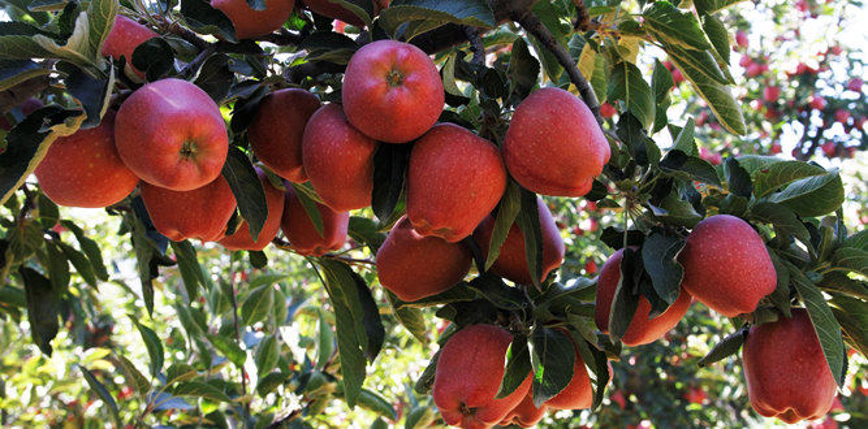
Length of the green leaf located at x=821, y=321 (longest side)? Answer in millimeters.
99 mm.

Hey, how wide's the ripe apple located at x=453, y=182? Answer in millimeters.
77 mm.

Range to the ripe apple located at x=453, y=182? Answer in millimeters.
710 mm.

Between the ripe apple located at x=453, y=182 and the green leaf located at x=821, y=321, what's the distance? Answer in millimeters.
306 mm.

